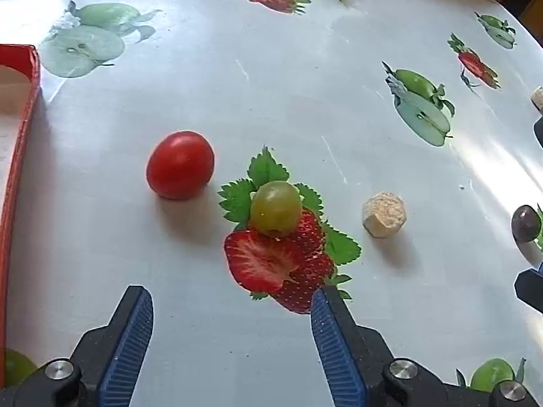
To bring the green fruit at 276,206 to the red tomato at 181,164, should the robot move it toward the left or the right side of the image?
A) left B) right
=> A
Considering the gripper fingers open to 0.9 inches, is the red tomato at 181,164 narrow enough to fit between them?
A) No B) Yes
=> A
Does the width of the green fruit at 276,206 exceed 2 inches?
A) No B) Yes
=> A
